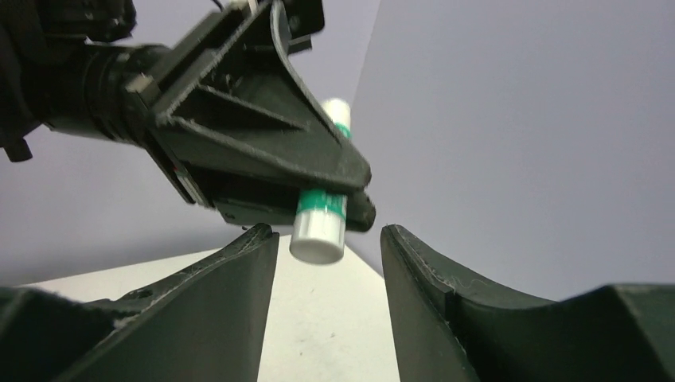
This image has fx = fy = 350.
Question: distance camera the spot at column 309, row 294
Reply in plain English.
Answer: I'd estimate 70.0 cm.

Question: How far are the spot at column 278, row 145 and the spot at column 586, row 286 from each other? Reply in plain English.
Answer: roughly 58.7 cm

Question: Is the distance from the camera to the spot at column 103, row 121 greater than the distance to the spot at column 342, row 138? Write 1 for yes and 0 for no.
Answer: 1

Question: Which is further off, the spot at column 278, row 145 or the spot at column 586, row 286? Reply in plain English.
Answer: The spot at column 586, row 286 is the farther one.

Question: Estimate how far the spot at column 309, row 294 lies from the spot at column 571, row 112 in the physical scene. Reply in plain English.
Answer: Just about 55.5 cm.

Question: What depth would a depth sensor at the camera report for the spot at column 571, row 112? Reply in plain English.
Answer: About 51.2 cm from the camera.

Question: I need to know if the spot at column 569, row 255 is closer than 31 cm to the camera. Write 1 for yes and 0 for no.
Answer: 0

Question: Could you work out the distance between the spot at column 569, row 255 and the spot at column 342, row 138? Reply in plain English.
Answer: 55.6 cm or so.

